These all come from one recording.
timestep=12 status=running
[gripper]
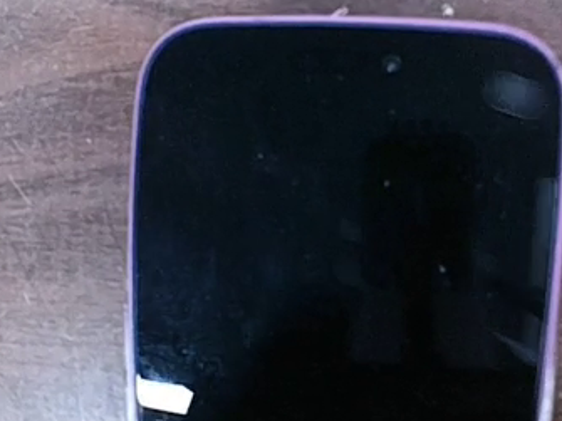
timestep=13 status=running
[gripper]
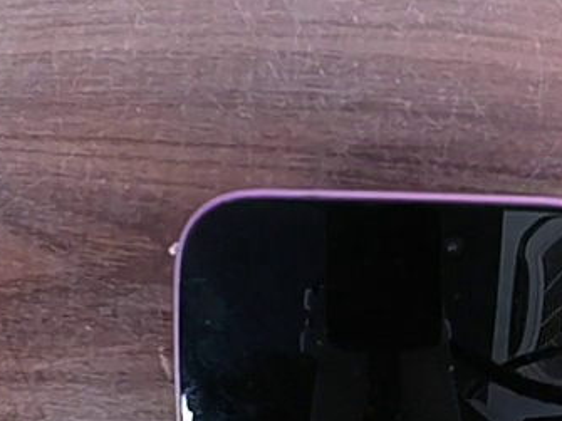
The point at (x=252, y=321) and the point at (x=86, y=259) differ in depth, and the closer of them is the point at (x=252, y=321).
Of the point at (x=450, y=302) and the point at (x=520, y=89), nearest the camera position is the point at (x=450, y=302).
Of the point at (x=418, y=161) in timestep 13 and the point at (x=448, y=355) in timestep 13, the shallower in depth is the point at (x=448, y=355) in timestep 13.
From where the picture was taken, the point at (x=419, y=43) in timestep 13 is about 13.1 centimeters away.
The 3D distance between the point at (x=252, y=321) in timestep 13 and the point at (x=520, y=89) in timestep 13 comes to 8.6 centimeters.
